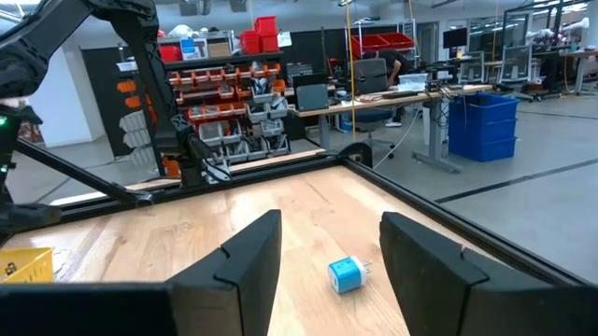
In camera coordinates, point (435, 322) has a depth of 0.2 ft.
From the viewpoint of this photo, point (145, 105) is 7.9 ft away.
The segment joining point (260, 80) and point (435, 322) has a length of 7.7 ft.
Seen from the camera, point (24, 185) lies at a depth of 10.7 ft.
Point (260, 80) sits 7.5 ft from the camera.
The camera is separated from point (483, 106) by 9.4 ft.
